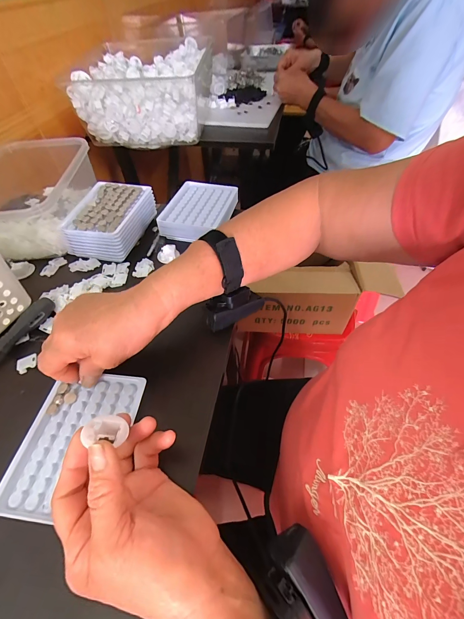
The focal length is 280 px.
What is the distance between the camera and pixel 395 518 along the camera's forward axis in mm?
174

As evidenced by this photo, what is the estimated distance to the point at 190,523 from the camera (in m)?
0.20

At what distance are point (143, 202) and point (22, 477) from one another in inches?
14.88

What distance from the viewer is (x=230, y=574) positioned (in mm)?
190

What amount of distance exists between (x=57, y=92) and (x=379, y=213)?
2.458 ft

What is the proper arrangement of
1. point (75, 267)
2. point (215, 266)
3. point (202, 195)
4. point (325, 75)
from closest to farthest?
1. point (215, 266)
2. point (75, 267)
3. point (202, 195)
4. point (325, 75)

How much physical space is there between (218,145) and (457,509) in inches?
30.47

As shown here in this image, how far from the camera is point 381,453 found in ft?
0.65

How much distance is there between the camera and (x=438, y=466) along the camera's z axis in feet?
0.56

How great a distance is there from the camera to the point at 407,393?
0.649 feet

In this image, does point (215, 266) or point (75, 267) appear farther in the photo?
point (75, 267)

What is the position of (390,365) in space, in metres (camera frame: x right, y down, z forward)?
(0.123, 0.043, 0.217)

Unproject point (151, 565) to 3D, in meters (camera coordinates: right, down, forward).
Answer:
(-0.048, 0.152, 0.167)

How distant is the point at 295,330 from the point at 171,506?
53.5 cm

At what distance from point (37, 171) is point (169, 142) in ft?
0.94

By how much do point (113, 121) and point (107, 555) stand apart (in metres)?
0.75

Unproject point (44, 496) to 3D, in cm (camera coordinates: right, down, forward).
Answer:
(-16.1, 16.1, 24.2)

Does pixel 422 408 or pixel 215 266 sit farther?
pixel 215 266

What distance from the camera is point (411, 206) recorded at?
0.23 metres

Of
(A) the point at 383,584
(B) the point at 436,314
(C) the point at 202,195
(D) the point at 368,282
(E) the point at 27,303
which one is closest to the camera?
(A) the point at 383,584

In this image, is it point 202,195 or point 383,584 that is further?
point 202,195

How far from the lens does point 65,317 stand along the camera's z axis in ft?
0.81

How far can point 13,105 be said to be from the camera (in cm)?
56.0
